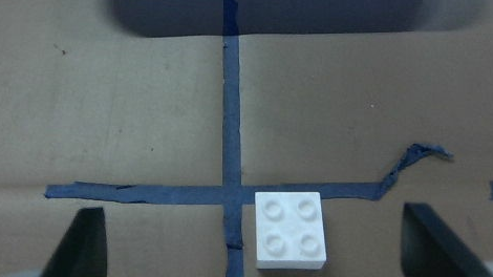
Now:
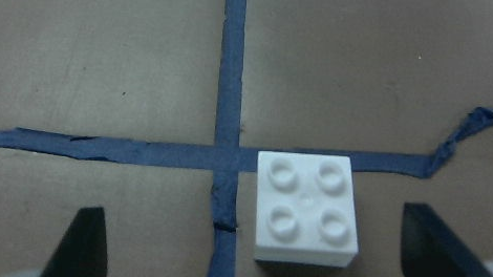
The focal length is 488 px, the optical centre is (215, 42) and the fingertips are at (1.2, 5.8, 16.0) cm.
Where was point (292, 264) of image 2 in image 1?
[283, 270]
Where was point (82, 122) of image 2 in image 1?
[123, 174]
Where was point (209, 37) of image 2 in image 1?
[212, 98]
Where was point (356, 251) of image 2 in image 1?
[325, 259]
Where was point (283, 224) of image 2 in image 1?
[275, 244]
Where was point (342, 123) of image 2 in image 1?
[315, 161]
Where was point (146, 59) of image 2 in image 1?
[166, 120]
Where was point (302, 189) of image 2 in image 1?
[287, 218]
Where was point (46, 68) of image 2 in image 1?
[91, 132]
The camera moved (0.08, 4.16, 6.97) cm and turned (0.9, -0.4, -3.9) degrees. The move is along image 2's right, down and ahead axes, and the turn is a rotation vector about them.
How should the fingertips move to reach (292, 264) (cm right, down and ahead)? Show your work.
In image 1: (283, 270)
Lens distortion: small
With the camera's turn undone = (283, 270) rotated by (-0.9, 0.4, 3.9) degrees = (271, 284)
Parallax in x = 271 - 292 = -21 px
Pixels from centre = 271 - 215 = 56 px
Depth = (focal length * move right - pixels from centre * move ahead) / parallax = (488 * 0.08 - 56 * 6.97) / (-21) = (39.04 - 390.32) / (-21) = -351.28 / (-21) = 16.7 cm
Right of the camera = (x - centre x) * depth / focal length = (292 - 215) * 16.7 / 488 = 2.6 cm
Down from the camera = (y - centre y) * depth / focal length = (264 - 42) * 16.7 / 488 = 7.6 cm
Offset = (right, down, depth) - fingertips = (2.6, 7.6, 16.7) - (1.2, 5.8, 16.0) = (1.4, 1.8, 0.7) cm
Between the fingers? no
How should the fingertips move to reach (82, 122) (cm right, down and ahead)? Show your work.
In image 1: (123, 174)
Lens distortion: small
With the camera's turn undone = (123, 174) rotated by (-0.9, 0.4, 3.9) degrees = (117, 176)
Parallax in y = 176 - 122 = 54 px
Pixels from centre = 176 - 42 = 134 px
Depth = (focal length * move down - pixels from centre * move ahead) / parallax = (488 * 4.16 - 134 * 6.97) / 54 = (2030.08 - 933.98) / 54 = 1096.1 / 54 = 20.3 cm
Right of the camera = (x - centre x) * depth / focal length = (82 - 215) * 20.3 / 488 = -5.5 cm
Down from the camera = (y - centre y) * depth / focal length = (122 - 42) * 20.3 / 488 = 3.3 cm
Offset = (right, down, depth) - fingertips = (-5.5, 3.3, 20.3) - (1.2, 5.8, 16.0) = (-6.7, -2.5, 4.3) cm
Between the fingers? no
